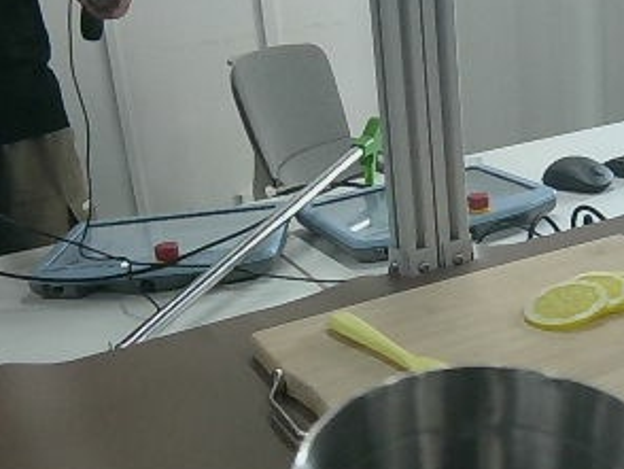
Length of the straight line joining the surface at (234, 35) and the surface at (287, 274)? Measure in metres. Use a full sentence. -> The surface at (234, 35) and the surface at (287, 274) sit about 1.624 metres from each other.
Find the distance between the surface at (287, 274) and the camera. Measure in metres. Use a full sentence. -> The z-distance from the camera to the surface at (287, 274) is 1.170 metres.
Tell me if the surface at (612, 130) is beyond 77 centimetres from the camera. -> yes
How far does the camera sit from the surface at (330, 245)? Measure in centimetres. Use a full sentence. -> The distance between the lens and the surface at (330, 245) is 125.3 centimetres.
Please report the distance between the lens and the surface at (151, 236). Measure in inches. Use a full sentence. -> The surface at (151, 236) is at a depth of 50.2 inches.
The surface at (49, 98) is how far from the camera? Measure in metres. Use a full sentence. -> The camera sees the surface at (49, 98) at a depth of 1.675 metres.
